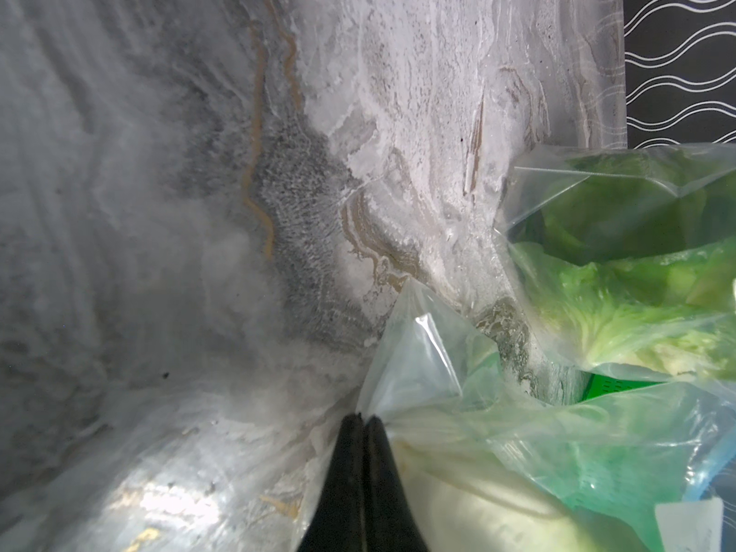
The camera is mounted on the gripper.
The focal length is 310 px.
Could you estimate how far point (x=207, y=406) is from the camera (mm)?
96mm.
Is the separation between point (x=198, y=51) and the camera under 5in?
Yes.
